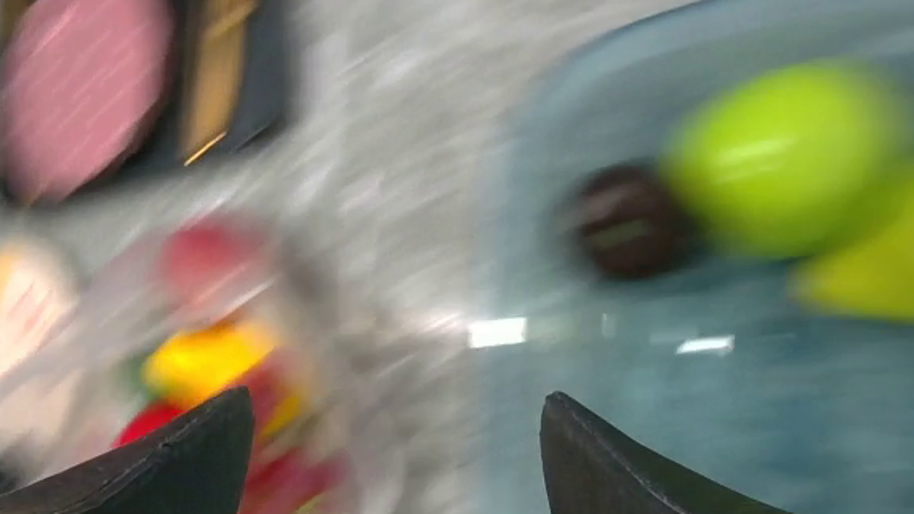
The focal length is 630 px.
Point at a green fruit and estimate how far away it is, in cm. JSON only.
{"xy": [773, 164], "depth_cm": 24.3}
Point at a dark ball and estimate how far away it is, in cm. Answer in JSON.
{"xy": [623, 220], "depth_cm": 28.2}
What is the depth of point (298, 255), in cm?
43.9
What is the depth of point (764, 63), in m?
0.313
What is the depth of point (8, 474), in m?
0.243
